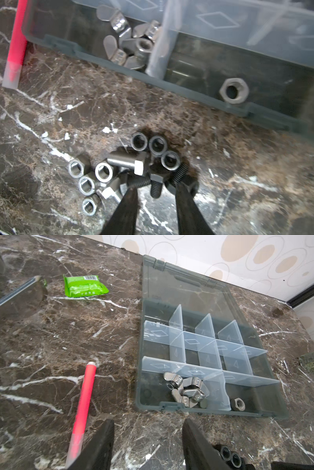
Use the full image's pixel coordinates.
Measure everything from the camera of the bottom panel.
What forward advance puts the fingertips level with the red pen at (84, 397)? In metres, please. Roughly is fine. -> 0.09 metres.
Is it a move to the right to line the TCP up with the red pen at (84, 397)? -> No.
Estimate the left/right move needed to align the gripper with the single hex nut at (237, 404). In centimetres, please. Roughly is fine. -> Right: 19 centimetres.
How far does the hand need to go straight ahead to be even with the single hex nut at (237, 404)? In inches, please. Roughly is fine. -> 5 inches.
